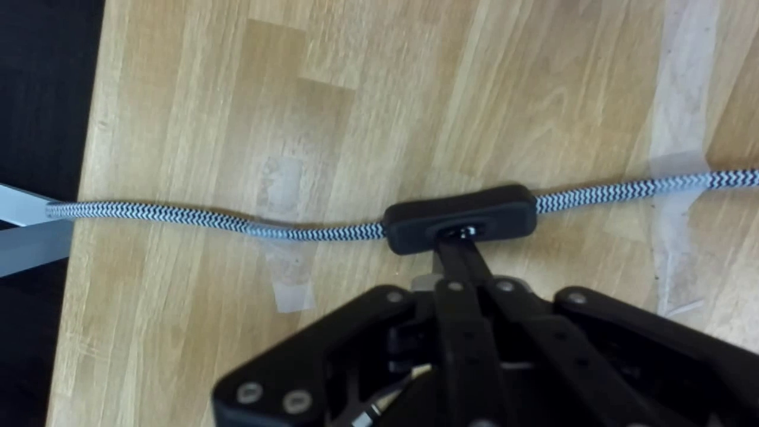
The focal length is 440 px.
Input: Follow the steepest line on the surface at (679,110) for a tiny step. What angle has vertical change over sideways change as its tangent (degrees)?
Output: About 0 deg
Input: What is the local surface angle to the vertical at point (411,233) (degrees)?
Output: About 68 deg
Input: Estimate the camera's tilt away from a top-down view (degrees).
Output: About 11 deg
